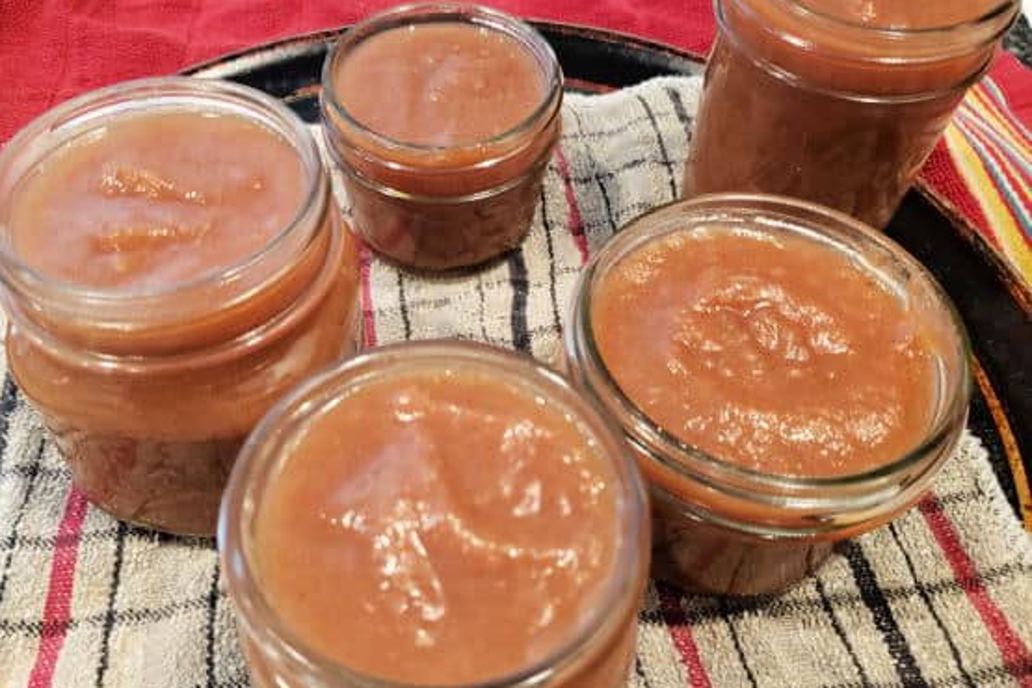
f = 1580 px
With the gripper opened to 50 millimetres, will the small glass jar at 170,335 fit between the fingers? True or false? False.
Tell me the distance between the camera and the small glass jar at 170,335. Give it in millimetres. 299 millimetres.
